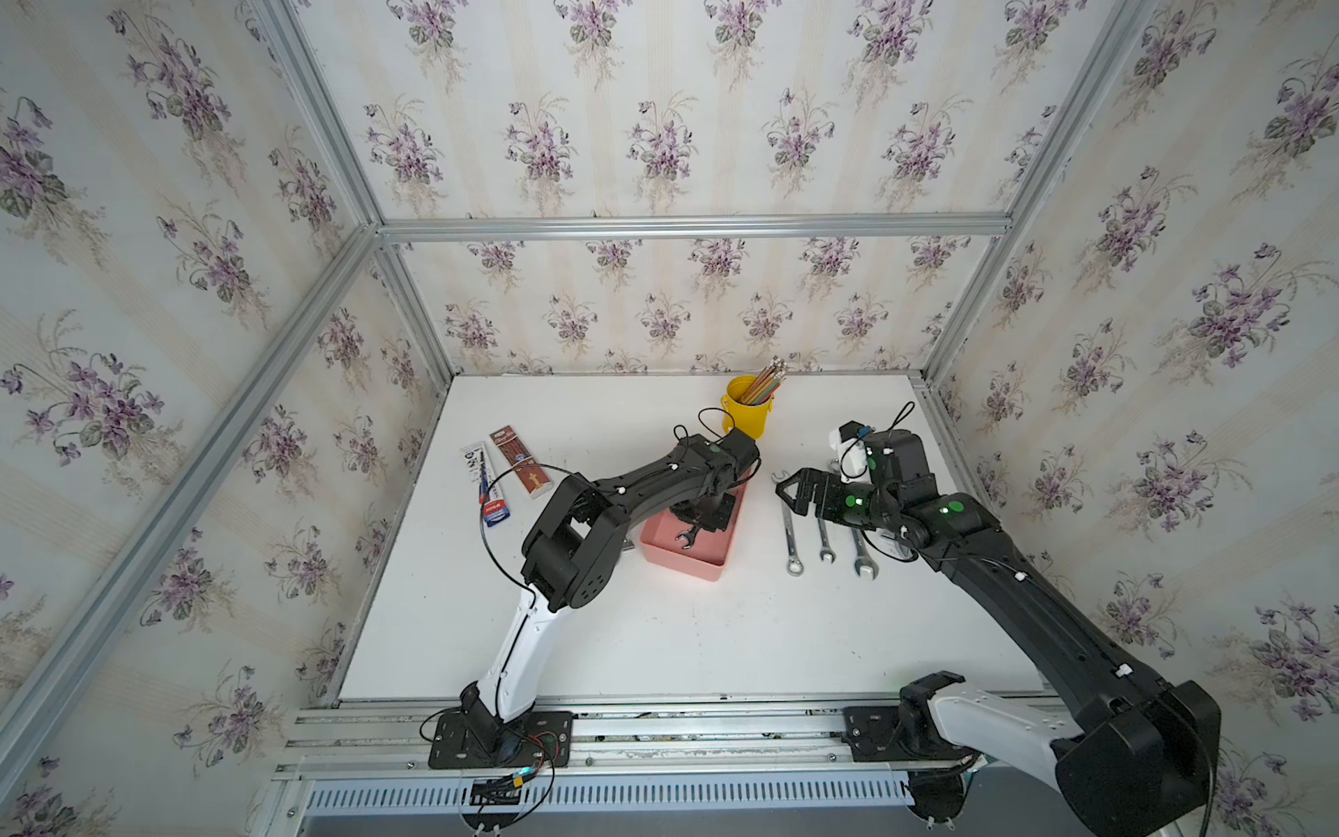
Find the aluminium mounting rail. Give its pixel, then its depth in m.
(321, 741), 0.759 m
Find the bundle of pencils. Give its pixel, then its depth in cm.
(770, 374), 101.0 cm
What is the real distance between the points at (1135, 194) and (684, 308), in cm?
76.7
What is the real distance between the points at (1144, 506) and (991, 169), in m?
0.612
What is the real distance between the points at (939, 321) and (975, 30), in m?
0.562
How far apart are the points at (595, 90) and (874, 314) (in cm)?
73.7
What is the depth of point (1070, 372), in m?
0.871
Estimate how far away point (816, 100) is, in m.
0.835
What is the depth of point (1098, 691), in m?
0.413
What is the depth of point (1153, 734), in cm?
38.1
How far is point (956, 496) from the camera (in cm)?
57.5
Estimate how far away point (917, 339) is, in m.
1.209
